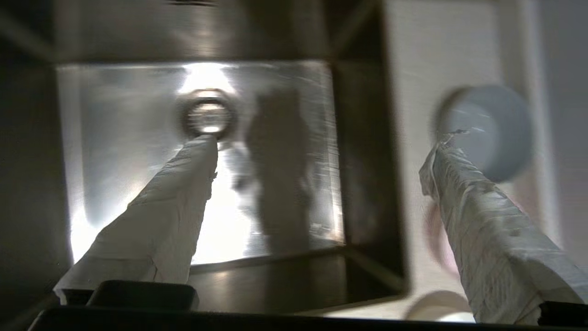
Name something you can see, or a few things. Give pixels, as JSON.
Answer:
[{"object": "whitish bowl", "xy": [436, 305]}, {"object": "pink bowl", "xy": [434, 239]}, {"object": "pale blue-grey bowl", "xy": [487, 128]}, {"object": "sink", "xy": [138, 138]}, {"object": "counter", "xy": [436, 55]}]

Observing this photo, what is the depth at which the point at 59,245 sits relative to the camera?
0.47 meters
